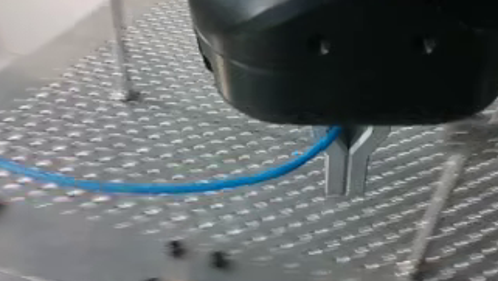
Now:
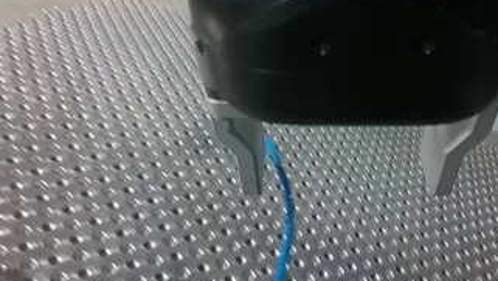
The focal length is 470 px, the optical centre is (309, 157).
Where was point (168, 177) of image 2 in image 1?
hidden
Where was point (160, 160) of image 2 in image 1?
hidden
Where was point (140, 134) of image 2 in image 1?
hidden
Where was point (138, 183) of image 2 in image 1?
hidden
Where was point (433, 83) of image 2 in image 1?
on the gripper
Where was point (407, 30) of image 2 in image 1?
on the gripper
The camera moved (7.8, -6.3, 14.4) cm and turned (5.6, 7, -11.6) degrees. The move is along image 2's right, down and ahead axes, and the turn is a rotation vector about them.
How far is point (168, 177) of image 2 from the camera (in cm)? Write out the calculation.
Match in image 1: hidden, so can't triangulate
Depth by eye ≈ 38.2 cm
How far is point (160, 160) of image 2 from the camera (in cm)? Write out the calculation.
Match in image 1: hidden, so can't triangulate
Depth by eye ≈ 39.7 cm
